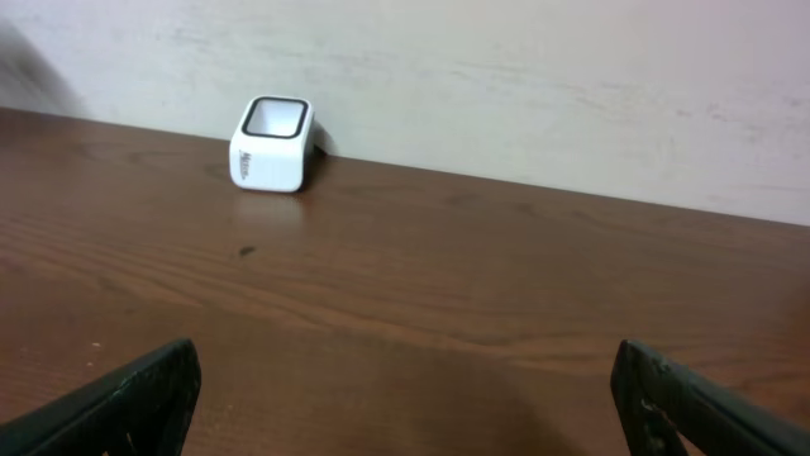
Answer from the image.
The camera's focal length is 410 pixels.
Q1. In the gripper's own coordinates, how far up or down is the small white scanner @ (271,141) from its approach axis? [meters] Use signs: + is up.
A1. -0.038

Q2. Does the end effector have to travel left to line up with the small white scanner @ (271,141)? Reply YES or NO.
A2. YES.

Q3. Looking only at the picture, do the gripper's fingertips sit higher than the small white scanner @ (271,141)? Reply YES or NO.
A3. NO.

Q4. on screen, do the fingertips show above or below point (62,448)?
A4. Above.

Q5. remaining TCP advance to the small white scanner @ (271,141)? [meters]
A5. 0.407

